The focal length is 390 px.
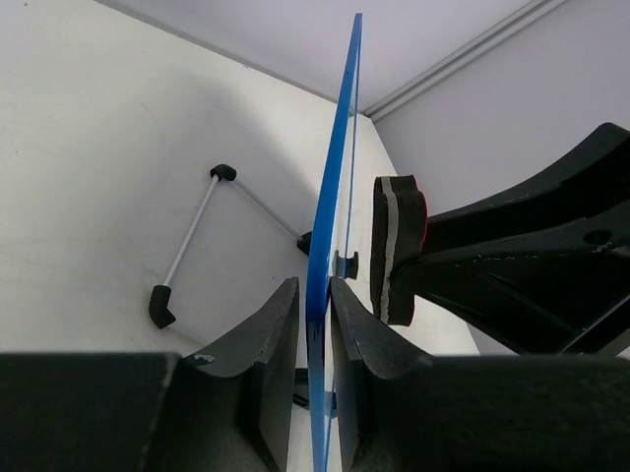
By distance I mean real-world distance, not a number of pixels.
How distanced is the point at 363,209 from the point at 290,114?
172mm

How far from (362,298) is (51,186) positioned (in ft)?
1.069

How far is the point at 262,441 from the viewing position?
0.063 metres

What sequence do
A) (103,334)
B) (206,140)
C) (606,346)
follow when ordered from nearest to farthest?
1. (606,346)
2. (103,334)
3. (206,140)

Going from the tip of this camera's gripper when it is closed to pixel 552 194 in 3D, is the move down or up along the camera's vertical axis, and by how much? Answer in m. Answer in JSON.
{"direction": "up", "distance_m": 0.041}

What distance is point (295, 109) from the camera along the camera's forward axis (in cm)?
51.6

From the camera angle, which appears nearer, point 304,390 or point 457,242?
point 457,242

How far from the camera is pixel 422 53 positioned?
2.303 ft

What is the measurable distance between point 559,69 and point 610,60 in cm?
7.2

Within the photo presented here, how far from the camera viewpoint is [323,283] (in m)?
0.115

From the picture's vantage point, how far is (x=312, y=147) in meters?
0.510

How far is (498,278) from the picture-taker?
0.173m

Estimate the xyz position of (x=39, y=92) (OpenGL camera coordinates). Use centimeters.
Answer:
(-16.7, 9.0, -22.9)

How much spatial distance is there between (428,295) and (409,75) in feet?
2.268

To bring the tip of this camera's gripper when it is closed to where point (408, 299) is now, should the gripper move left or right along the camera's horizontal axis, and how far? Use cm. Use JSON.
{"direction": "right", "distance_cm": 4.5}

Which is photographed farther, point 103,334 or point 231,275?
point 231,275

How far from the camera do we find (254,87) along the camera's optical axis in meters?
0.451

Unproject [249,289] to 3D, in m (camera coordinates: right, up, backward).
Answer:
(-0.054, -0.037, -0.305)

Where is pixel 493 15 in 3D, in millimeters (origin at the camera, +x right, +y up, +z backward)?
(311, 401, -674)

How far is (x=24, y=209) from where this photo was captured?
0.195 metres

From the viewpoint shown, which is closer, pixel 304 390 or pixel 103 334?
pixel 103 334

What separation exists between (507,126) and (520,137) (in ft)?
0.103

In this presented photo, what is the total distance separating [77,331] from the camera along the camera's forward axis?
192 millimetres

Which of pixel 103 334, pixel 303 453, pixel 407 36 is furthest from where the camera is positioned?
pixel 407 36

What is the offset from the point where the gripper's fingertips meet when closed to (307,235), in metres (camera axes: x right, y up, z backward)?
(-0.009, 0.024, -0.244)

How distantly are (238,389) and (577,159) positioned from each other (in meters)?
0.208

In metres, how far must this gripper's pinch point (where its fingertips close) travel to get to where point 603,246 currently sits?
0.115
